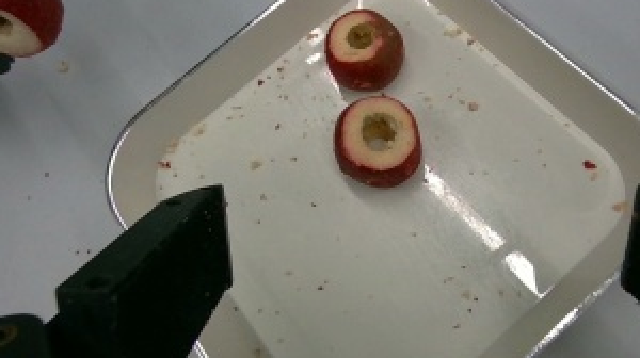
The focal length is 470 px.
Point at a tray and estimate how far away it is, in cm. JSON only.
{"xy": [410, 284], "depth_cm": 15.3}
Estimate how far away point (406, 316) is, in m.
0.150
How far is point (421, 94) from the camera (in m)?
0.174
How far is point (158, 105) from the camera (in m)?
0.173
